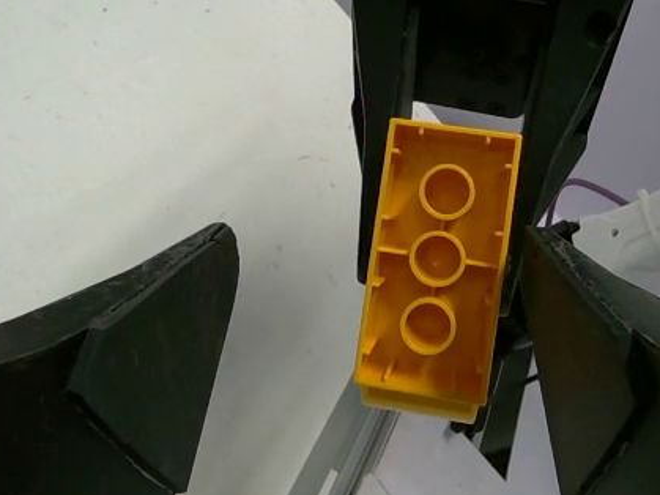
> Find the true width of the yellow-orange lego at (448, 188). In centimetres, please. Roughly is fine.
around 3 cm
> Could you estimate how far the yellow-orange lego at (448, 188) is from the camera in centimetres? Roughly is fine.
around 15 cm
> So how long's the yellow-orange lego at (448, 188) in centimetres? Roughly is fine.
around 7 cm
